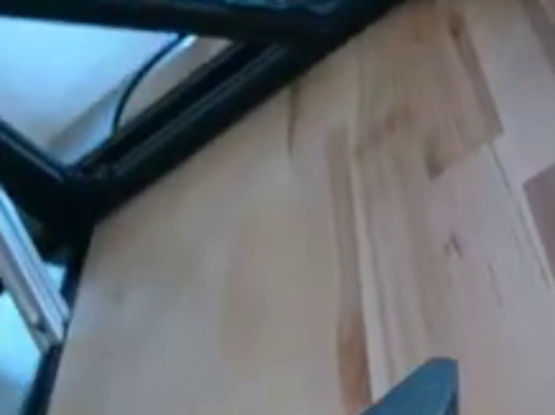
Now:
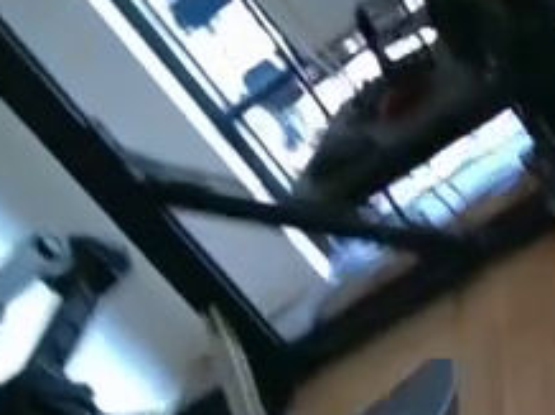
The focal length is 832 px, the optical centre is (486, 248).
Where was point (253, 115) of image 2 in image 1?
out of view
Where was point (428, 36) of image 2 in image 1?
out of view
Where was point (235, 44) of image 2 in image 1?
out of view
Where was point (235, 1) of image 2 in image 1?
out of view
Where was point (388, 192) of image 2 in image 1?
out of view
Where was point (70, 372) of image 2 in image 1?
out of view
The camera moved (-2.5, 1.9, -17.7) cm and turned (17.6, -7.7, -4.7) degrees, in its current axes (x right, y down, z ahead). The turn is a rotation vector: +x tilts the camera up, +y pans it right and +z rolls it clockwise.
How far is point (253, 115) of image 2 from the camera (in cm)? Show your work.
Same point in image 1: out of view, so can't triangulate
Depth ≈ 340.5 cm
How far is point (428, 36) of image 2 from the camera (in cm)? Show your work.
Same point in image 1: out of view, so can't triangulate
Depth ≈ 52.9 cm
